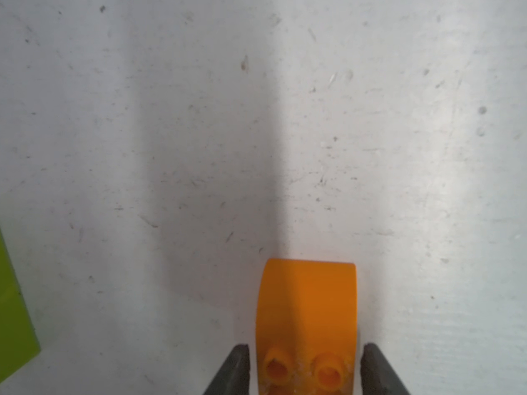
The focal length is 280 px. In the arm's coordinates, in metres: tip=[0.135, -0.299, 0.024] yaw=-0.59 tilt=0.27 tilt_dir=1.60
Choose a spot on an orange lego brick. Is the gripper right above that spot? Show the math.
Orange lego brick: pixel (306, 313)
Where the gripper would land: (292, 351)
Offset right in the image ≈ 0.006 m
Offset up in the image ≈ 0.021 m
Image right, in the arm's axes = (cos(yaw), sin(yaw)) = (cos(-0.59), sin(-0.59)) = (0.831, -0.556)
Image up, in the arm's axes = (-sin(yaw), cos(yaw)) = (0.556, 0.831)
Move = offset right × image right + offset up × image up = 0.006 × (0.831, -0.556) + 0.021 × (0.556, 0.831) = (0.017, 0.014) m
Goal = tip + move = (0.135, -0.299) + (0.017, 0.014) = (0.152, -0.285) m
Distance to move = √(0.017² + 0.014²) = 0.022 m
Lined up (within 0.02 m)? 0.022 ≥ 0.02, so no
